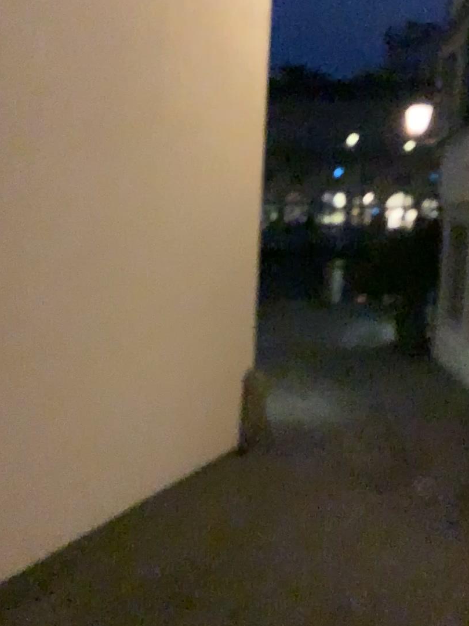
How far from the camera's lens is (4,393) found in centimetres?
387

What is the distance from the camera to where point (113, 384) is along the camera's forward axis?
5.00 meters

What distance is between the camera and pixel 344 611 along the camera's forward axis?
4133mm

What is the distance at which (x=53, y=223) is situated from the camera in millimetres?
4182

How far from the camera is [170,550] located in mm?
4801

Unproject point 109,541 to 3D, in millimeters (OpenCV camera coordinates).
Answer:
(-649, 1183, 4821)

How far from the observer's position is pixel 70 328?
4.42 meters

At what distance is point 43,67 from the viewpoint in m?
4.01

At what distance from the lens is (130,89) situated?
16.2 feet

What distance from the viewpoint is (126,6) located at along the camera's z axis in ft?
15.9
